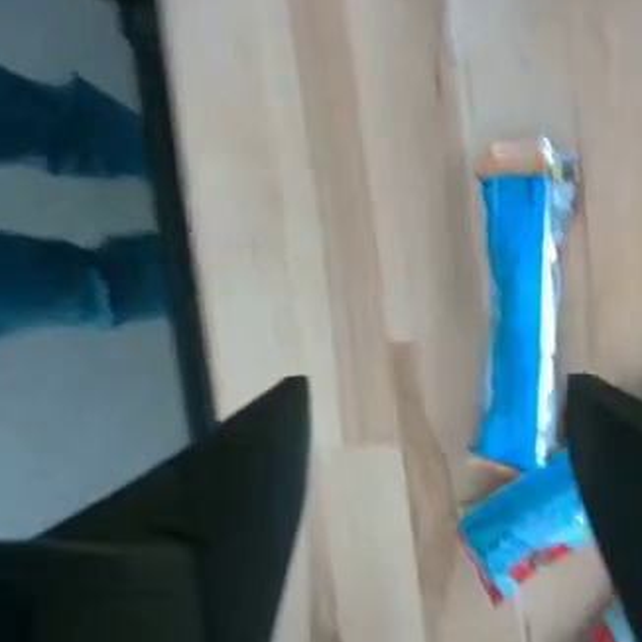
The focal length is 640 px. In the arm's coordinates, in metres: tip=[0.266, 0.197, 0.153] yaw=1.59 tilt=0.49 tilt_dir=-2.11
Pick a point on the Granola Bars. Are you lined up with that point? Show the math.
Granola Bars: pixel (514, 314)
Spot straight below the gripper: (583, 306)
Offset right in the picture ≈ -0.021 m
Offset up in the picture ≈ -0.001 m
Picture right, in the arm's axes = (cos(yaw), sin(yaw)) = (cos(1.59), sin(1.59)) = (-0.019, 1.000)
Picture up, in the arm's axes = (-sin(yaw), cos(yaw)) = (-1.000, -0.019)
Move = offset right · picture right + offset up · picture up = -0.021 · (-0.019, 1.000) + (-0.001) · (-1.000, -0.019) = (0.001, -0.021) m
Goal = tip + move = (0.266, 0.197) + (0.001, -0.021) = (0.267, 0.176) m
Length of the move = √(0.001² + (-0.021)²) = 0.021 m
Lined up (within 0.02 m)? 0.021 ≥ 0.02, so no
